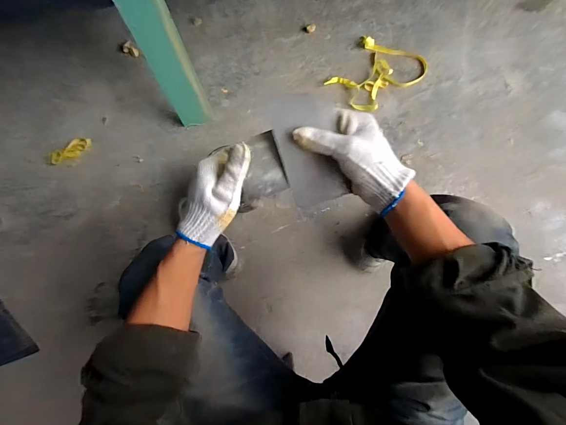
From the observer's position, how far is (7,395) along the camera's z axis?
1037 mm

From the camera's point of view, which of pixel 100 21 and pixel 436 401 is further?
pixel 100 21

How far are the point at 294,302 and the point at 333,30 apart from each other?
0.853m

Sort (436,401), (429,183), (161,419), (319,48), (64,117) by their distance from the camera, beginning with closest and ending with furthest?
1. (161,419)
2. (436,401)
3. (429,183)
4. (319,48)
5. (64,117)

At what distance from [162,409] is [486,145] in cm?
100.0

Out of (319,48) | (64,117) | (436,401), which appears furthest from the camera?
(64,117)

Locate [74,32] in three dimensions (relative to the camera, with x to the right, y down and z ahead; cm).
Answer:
(-66.3, -57.2, 97.9)

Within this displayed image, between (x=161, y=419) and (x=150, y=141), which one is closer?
(x=161, y=419)

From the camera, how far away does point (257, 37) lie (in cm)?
104.2

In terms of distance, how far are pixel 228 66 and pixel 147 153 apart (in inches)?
15.24

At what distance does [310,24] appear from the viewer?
977mm

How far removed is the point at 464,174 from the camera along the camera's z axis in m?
0.881

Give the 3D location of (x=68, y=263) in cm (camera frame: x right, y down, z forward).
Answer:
(-68.9, 16.2, 98.7)

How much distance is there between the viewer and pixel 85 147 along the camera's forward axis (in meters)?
1.053

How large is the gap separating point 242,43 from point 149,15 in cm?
39.0

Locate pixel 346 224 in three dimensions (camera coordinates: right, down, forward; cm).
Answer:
(18.4, 3.5, 89.9)

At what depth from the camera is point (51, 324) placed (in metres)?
1.014

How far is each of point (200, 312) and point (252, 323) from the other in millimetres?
458

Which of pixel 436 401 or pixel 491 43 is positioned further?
pixel 491 43

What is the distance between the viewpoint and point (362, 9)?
100.7 cm

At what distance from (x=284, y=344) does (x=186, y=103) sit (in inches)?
29.61

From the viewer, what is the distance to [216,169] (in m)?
0.361

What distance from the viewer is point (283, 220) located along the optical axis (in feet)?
3.016
